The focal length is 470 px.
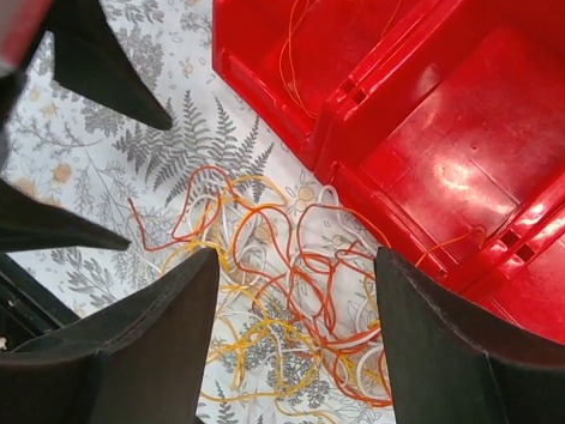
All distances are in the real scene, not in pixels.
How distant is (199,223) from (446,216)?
0.194 metres

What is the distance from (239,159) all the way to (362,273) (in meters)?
0.134

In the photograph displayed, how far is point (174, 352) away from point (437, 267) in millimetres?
207

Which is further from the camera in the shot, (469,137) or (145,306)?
(469,137)

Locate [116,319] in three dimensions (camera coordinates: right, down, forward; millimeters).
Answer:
(-31, 20, 90)

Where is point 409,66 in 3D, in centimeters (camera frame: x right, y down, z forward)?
(7.4, -8.4, 26.7)

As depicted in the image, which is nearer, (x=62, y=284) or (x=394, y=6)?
(x=394, y=6)

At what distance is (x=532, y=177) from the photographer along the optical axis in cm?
29.7

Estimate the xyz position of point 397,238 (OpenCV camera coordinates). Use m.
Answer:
(0.071, 0.017, 0.288)

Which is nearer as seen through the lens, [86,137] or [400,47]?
[400,47]

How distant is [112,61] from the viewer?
265 mm

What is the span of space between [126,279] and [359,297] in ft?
0.672

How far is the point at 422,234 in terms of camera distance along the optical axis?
1.021 ft

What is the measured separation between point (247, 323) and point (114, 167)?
189 mm

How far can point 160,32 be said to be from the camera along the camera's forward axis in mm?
423

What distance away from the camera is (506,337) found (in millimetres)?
78

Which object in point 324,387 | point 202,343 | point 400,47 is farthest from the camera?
point 324,387

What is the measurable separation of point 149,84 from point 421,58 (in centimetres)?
25.5

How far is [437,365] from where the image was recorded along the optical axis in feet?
0.274

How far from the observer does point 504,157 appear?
1.001 ft

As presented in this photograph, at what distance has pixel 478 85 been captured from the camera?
12.40 inches

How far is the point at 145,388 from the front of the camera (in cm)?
8.3

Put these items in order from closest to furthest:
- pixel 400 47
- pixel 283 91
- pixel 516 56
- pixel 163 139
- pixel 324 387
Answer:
pixel 400 47 < pixel 516 56 < pixel 324 387 < pixel 283 91 < pixel 163 139
